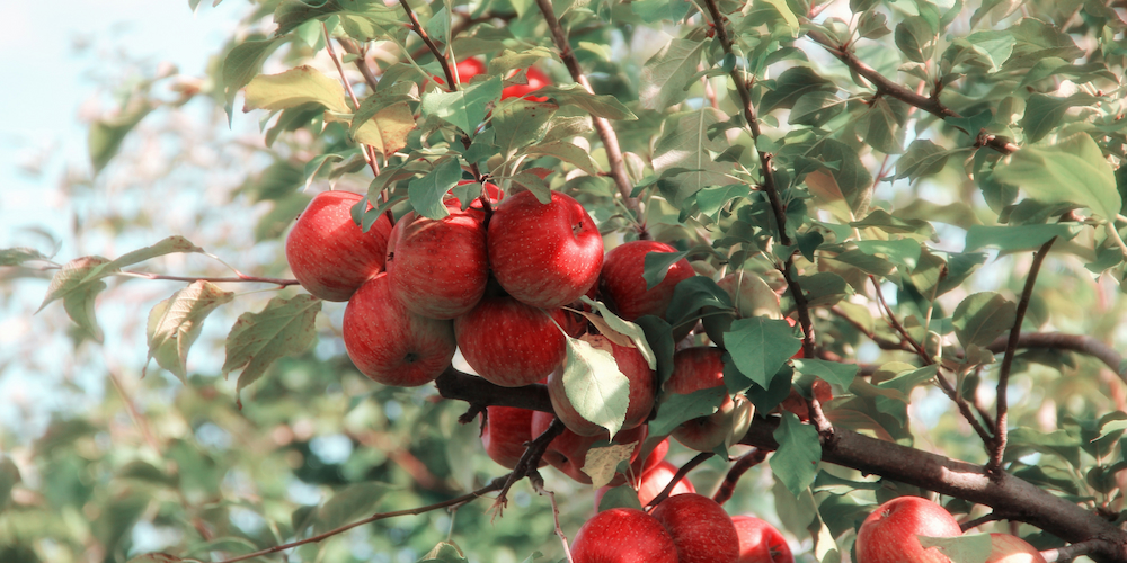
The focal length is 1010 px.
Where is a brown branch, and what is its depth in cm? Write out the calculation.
Position in the image: (1009, 360)
Opposite edges: (991, 473), (1049, 239)
Size in pixels = √((1049 - 991)² + (473 - 239)²) = 241 px
Real size ≈ 15.3 cm
Depth = focal length · real size / size in pixels = 1010 · 15.3 / 241 = 64.1 cm
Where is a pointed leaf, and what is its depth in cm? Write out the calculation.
Position in the image: (271, 336)
Opposite edges: (223, 372), (320, 300)
Size in pixels = √((320 - 223)² + (372 - 300)²) = 121 px
Real size ≈ 8.6 cm
Depth = focal length · real size / size in pixels = 1010 · 8.6 / 121 = 71.8 cm
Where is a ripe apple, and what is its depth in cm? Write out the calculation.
Position in the image: (544, 249)
Opposite edges: (497, 205), (587, 289)
Size in pixels = √((587 - 497)² + (289 - 205)²) = 123 px
Real size ≈ 7.4 cm
Depth = focal length · real size / size in pixels = 1010 · 7.4 / 123 = 60.8 cm
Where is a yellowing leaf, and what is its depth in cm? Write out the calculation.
Position in the image: (295, 90)
Opposite edges: (246, 91), (344, 90)
Size in pixels = √((344 - 246)² + (91 - 90)²) = 98 px
Real size ≈ 6.3 cm
Depth = focal length · real size / size in pixels = 1010 · 6.3 / 98 = 64.9 cm
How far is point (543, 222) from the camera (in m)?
0.602
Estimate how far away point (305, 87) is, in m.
0.652
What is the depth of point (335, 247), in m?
0.652
